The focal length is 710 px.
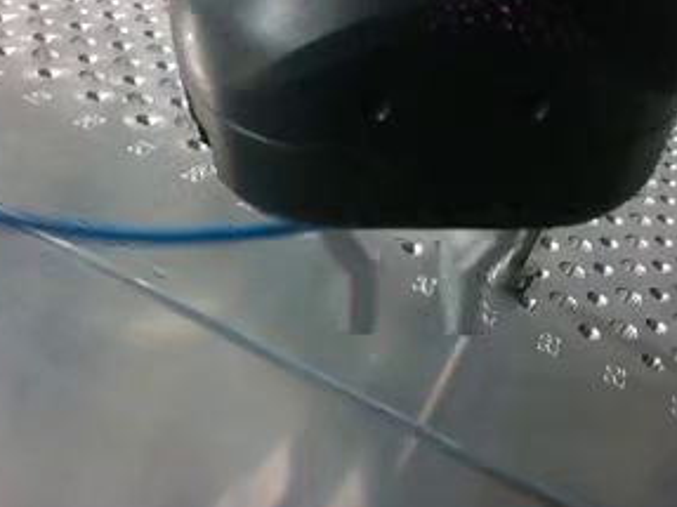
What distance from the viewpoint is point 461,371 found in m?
0.186

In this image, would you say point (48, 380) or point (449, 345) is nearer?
point (48, 380)

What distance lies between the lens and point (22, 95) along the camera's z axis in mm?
238

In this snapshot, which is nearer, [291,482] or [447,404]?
[291,482]

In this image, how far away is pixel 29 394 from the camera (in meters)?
0.146

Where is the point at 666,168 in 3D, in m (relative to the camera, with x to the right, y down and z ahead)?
(0.154, -0.040, 0.335)

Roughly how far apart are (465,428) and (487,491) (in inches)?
0.70

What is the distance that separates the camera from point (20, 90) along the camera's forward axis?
0.787ft

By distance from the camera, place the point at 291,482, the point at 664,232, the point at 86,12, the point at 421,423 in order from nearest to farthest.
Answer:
1. the point at 291,482
2. the point at 421,423
3. the point at 664,232
4. the point at 86,12

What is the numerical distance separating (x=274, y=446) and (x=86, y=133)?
0.423 feet

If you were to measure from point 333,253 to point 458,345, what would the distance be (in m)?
0.047

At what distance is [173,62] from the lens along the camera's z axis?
11.31 inches

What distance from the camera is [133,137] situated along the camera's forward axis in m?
0.235

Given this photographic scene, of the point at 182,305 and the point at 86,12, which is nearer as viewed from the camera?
the point at 182,305

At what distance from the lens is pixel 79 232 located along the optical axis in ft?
0.627

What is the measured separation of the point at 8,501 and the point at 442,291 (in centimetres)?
12.7

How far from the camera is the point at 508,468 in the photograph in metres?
0.163

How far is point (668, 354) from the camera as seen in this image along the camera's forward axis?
0.216 meters

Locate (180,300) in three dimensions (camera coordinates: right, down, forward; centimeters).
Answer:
(-3.9, 1.2, 18.0)

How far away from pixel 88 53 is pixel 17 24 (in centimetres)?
2.9

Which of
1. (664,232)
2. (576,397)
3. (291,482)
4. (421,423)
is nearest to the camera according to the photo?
(291,482)

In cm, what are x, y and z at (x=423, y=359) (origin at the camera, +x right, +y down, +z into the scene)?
(2.2, 2.8, 18.5)

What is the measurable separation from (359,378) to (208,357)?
0.037m
